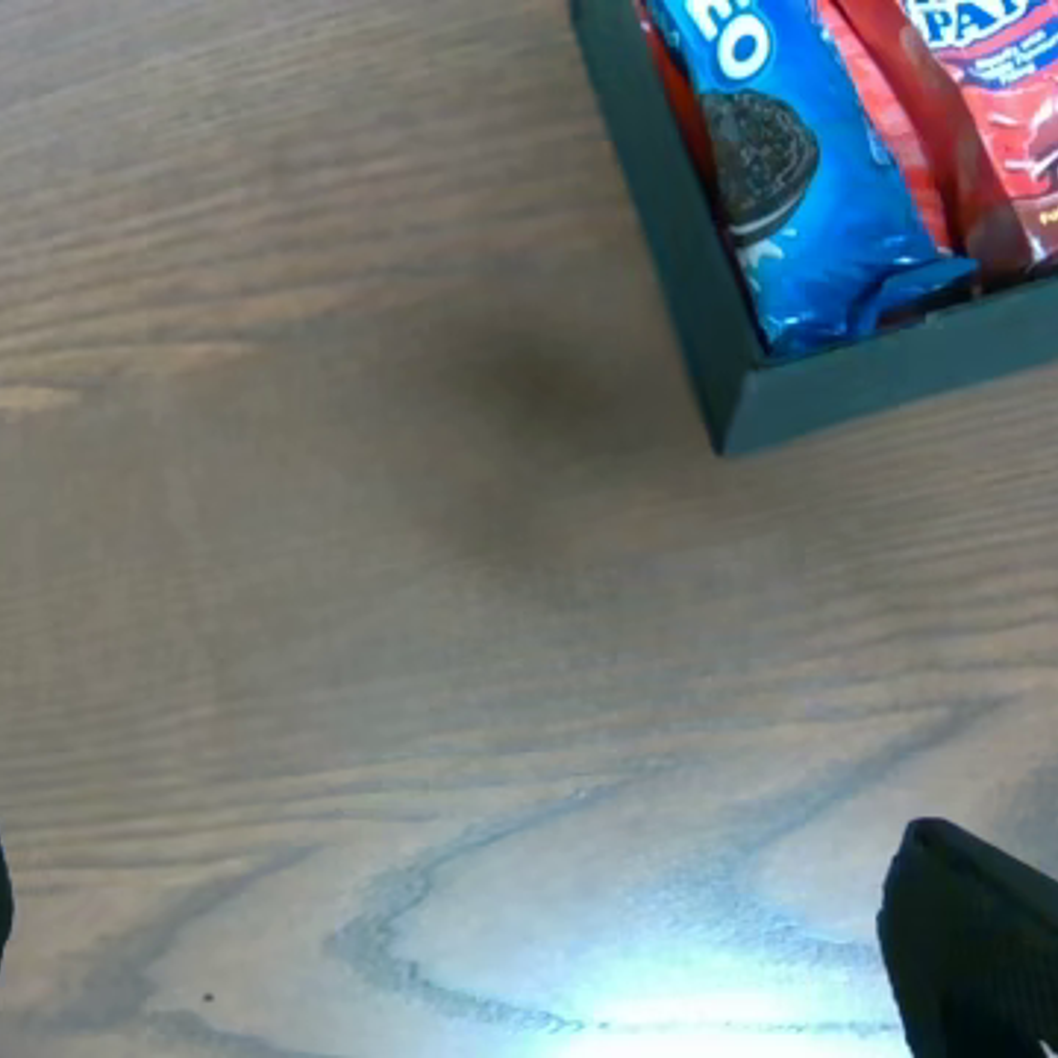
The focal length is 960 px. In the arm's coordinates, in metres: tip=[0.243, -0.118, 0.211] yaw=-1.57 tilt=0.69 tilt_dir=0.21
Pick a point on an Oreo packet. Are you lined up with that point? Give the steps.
Oreo packet: at (844, 263)
Going straight down, the gripper lands at: (550, 782)
Offset right in the image ≈ 0.078 m
Offset up in the image ≈ 0.126 m
Image right, in the arm's axes = (cos(yaw), sin(yaw)) = (cos(-1.57), sin(-1.57)) = (0.001, -1.000)
Image up, in the arm's axes = (-sin(yaw), cos(yaw)) = (1.000, 0.001)
Move = offset right × image right + offset up × image up = 0.078 × (0.001, -1.000) + 0.126 × (1.000, 0.001) = (0.126, -0.078) m
Goal = tip + move = (0.243, -0.118) + (0.126, -0.078) = (0.369, -0.196) m
Distance to move = √(0.126² + (-0.078)²) = 0.148 m
Lined up (within 0.02 m)? 0.148 ≥ 0.02, so no
